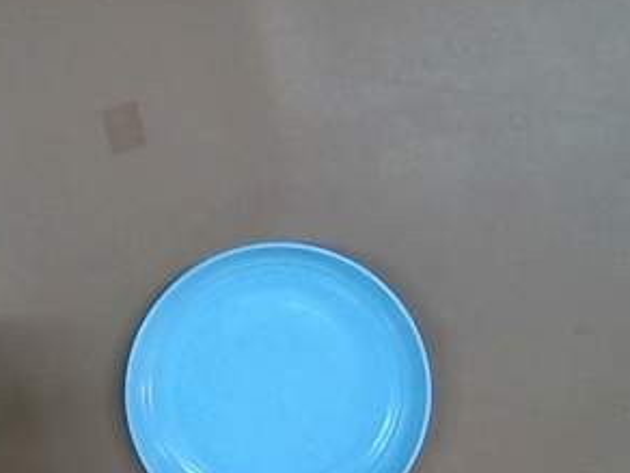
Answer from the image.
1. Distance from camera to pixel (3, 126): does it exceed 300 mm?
yes
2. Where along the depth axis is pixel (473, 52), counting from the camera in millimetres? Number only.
577
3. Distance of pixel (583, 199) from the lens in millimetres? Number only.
586
